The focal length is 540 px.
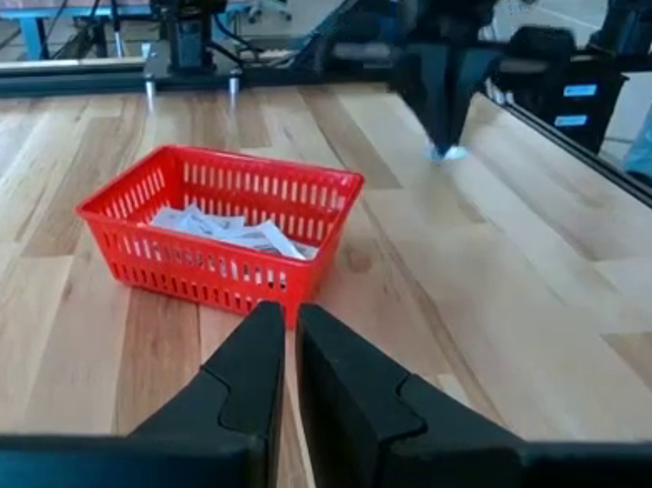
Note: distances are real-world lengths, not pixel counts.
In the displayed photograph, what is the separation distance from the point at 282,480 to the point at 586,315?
214 mm

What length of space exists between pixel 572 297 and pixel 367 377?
319mm

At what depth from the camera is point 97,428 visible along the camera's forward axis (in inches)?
9.50

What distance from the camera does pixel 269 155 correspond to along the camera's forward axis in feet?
1.726

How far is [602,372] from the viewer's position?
0.296 meters

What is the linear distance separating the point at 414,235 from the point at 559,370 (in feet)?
0.485

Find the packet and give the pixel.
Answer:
(454, 152)

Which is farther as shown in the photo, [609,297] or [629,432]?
[609,297]

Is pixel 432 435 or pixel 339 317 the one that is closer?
pixel 432 435

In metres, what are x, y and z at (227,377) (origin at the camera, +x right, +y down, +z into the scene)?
(-0.013, 0.018, 0.071)

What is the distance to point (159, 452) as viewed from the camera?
3.3cm

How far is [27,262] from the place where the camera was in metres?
0.351

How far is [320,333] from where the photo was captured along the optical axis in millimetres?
90

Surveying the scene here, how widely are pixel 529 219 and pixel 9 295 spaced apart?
37.9cm

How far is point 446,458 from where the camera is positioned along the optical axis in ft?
0.167

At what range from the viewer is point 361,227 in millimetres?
417

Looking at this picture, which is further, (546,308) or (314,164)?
(314,164)

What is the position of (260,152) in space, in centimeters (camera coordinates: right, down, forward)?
(-6.6, -9.1, 53.4)
